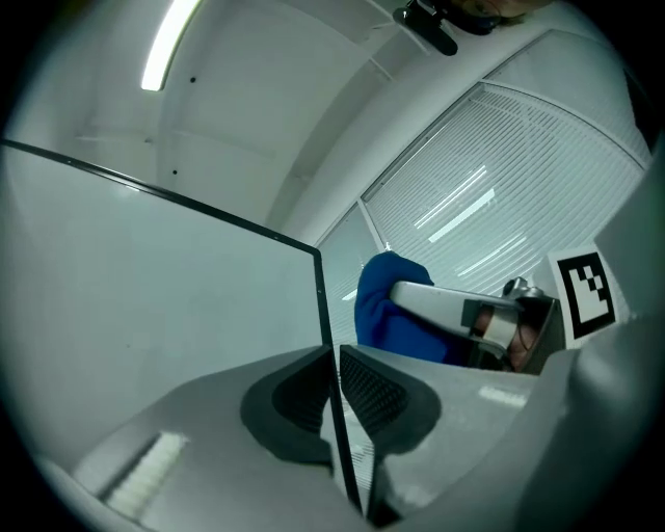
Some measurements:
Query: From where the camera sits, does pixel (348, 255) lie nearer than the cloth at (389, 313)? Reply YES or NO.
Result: NO
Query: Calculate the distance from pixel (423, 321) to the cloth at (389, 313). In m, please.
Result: roughly 0.027 m
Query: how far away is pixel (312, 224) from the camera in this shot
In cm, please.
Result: Around 125.2 cm.
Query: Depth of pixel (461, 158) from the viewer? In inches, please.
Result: Around 18.3 in.
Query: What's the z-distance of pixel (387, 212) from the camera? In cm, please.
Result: I'd estimate 73.4 cm.
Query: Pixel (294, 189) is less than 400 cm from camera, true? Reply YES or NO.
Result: YES
